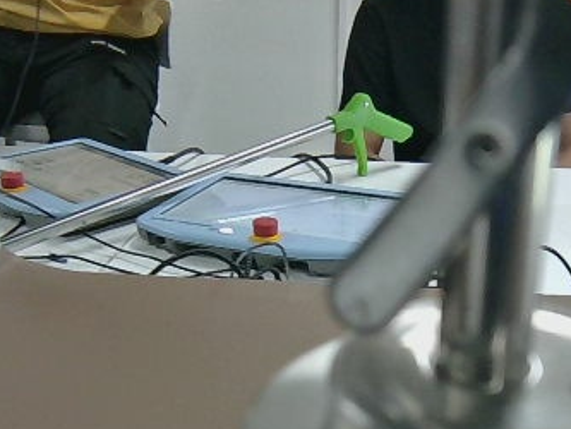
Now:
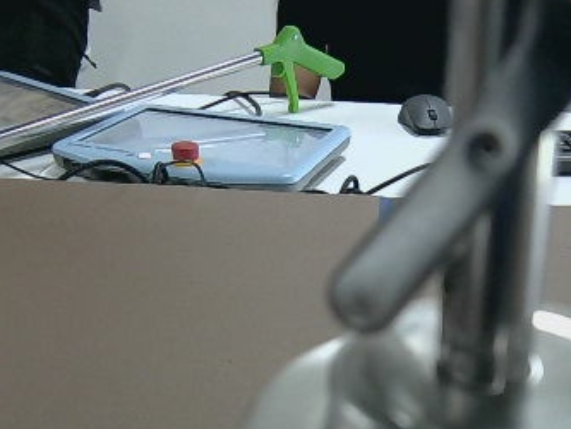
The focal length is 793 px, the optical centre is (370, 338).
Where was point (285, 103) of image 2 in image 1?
[354, 166]
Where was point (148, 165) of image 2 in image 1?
[230, 241]
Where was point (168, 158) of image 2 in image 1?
[250, 234]
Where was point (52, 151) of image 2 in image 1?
[136, 224]
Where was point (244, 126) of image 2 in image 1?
[317, 193]
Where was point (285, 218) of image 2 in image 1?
hidden
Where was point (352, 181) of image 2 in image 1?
hidden
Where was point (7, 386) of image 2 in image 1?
out of view
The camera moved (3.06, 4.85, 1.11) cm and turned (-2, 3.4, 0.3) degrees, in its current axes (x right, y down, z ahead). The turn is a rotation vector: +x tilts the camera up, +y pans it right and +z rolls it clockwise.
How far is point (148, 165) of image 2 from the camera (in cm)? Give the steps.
Match in image 1: (230, 241)
Lens distortion: small
Without the rotation = (230, 241) rotated by (2, -3.4, -0.3) degrees = (179, 212)
Shift in y = 212 - 165 = 47 px
Pixels from centre = 212 - 338 = -126 px
Depth = (focal length * move down - pixels from centre * move ahead) / shift = (793 * 4.85 - (-126) * 1.11) / 47 = (3846.05 - (-139.86)) / 47 = 3985.91 / 47 = 84.8 cm
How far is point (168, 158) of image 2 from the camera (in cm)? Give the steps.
Match in image 1: (250, 234)
Lens distortion: small
Without the rotation = (250, 234) rotated by (2, -3.4, -0.3) degrees = (200, 205)
Shift in y = 205 - 158 = 47 px
Pixels from centre = 205 - 338 = -133 px
Depth = (focal length * move down - pixels from centre * move ahead) / shift = (793 * 4.85 - (-133) * 1.11) / 47 = (3846.05 - (-147.63)) / 47 = 3993.68 / 47 = 85.0 cm
